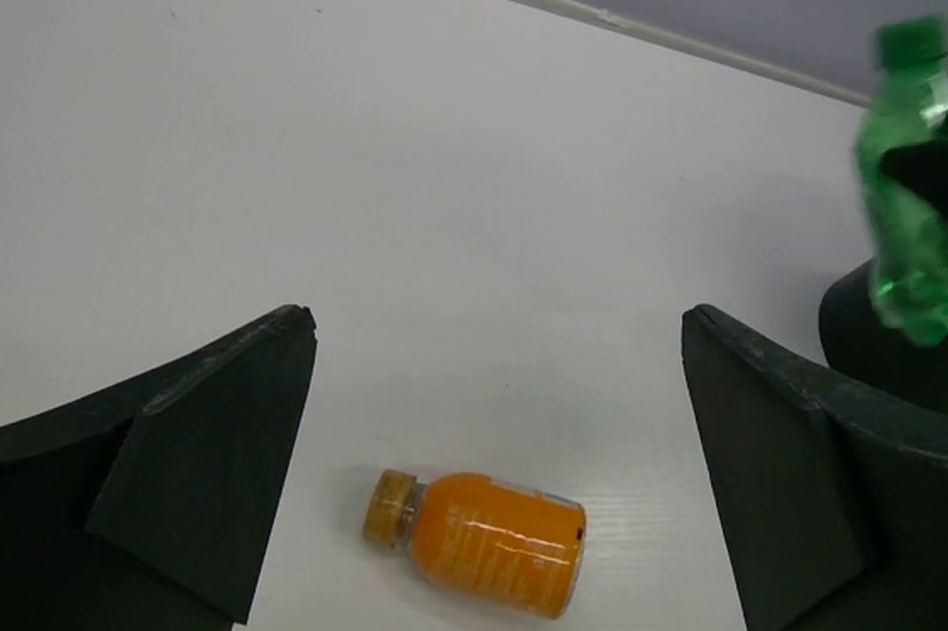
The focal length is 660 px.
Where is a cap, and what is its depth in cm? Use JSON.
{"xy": [909, 43], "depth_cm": 29.0}
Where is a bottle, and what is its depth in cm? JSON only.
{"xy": [491, 538], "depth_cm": 34.3}
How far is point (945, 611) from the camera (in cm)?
6.4
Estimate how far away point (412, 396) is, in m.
0.43
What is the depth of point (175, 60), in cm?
49.1
